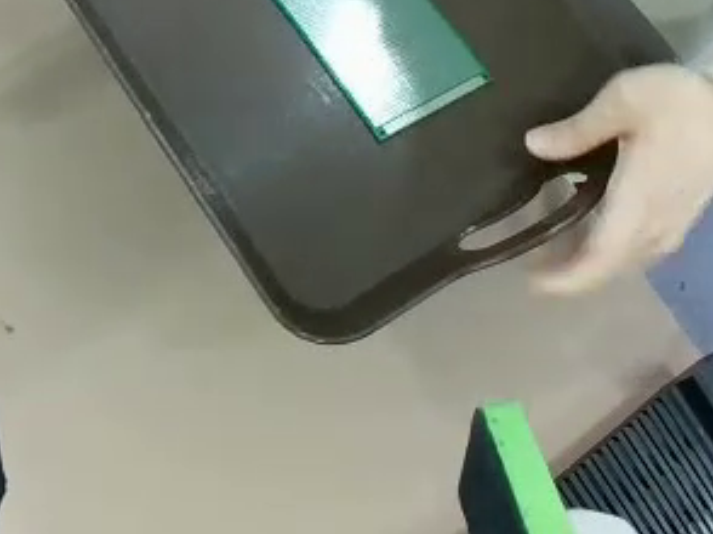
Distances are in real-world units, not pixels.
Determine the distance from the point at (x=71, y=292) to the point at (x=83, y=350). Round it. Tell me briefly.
4 centimeters
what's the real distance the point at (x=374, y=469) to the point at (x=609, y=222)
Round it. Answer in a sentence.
I'd say 25 centimeters.
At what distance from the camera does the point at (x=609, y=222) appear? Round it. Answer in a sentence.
The point at (x=609, y=222) sits about 43 centimeters away.
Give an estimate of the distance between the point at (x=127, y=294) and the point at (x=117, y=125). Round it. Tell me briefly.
13 centimeters
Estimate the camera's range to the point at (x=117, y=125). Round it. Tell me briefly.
About 61 centimeters.
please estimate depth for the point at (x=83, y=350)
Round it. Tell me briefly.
Around 56 centimeters.
